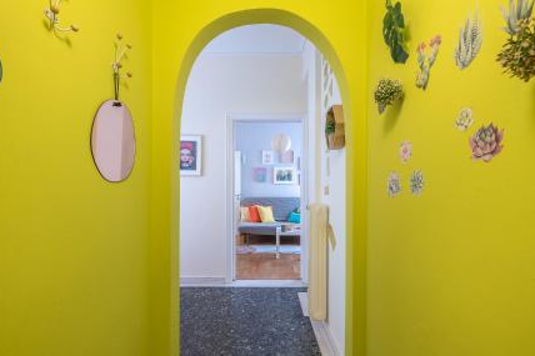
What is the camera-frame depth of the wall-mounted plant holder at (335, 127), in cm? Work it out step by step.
Edges: (334, 104), (336, 150)
Physical span across the line of sight ≈ 27.8 cm
Apparent span = sqrt((336 - 334)^2 + (150 - 104)^2) = 46 px
Focal length ≈ 300 px
Distance from the camera = focal length * physical span / apparent span = 300 * 27.8 / 46 = 181.3 cm
